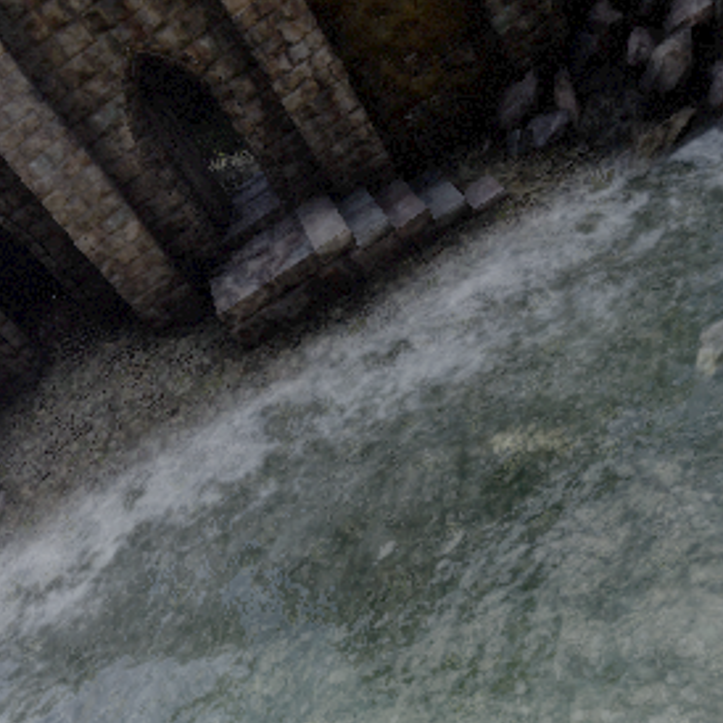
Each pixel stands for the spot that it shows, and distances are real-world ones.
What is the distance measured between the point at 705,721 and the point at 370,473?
257 inches

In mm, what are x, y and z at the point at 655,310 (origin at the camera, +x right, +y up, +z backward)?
(4603, 714, -13573)

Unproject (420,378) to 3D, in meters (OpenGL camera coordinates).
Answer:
(1.02, -0.38, -14.74)

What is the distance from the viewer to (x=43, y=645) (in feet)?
46.7

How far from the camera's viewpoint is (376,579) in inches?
470

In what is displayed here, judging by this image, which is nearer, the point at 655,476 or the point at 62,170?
the point at 655,476

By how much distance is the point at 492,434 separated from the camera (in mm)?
13127

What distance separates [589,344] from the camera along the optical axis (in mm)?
13637

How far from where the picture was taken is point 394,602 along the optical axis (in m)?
11.5

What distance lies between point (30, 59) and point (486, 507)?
11686 millimetres

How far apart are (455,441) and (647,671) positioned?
502cm

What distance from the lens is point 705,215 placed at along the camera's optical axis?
14684mm

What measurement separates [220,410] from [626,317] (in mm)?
7675

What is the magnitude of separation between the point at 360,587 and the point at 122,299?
408 inches

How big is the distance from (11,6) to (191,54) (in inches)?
125

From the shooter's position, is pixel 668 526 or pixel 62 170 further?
pixel 62 170

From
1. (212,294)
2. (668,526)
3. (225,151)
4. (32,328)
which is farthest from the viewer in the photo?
(225,151)

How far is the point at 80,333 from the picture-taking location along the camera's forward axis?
2021 cm

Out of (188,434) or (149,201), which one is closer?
(188,434)

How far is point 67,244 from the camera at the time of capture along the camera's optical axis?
61.2 ft

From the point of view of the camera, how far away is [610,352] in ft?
43.6

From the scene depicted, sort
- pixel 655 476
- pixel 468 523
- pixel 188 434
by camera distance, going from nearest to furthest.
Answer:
pixel 655 476 → pixel 468 523 → pixel 188 434

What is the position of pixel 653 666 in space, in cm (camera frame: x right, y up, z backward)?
(326, -345, -918)
